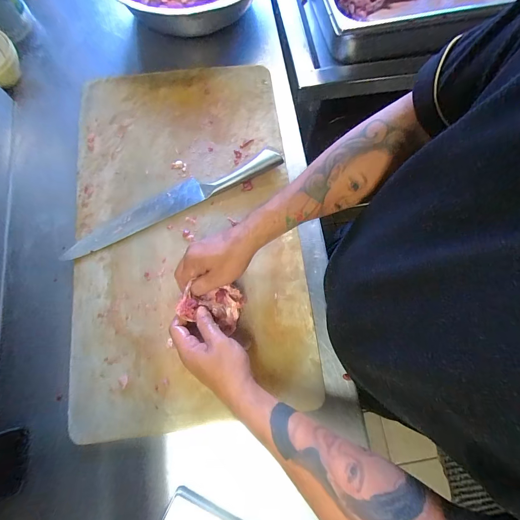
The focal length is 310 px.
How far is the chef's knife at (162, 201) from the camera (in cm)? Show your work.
Opposite edges: (60, 259), (280, 153)
Actual size parallel to the image plane ≈ 39.5 cm
Size in the image = √((280 − 60)² + (259 − 153)²) = 244 px
Depth = focal length × actual size / size in the image = 310 × 39.5 / 244 = 50.2 cm
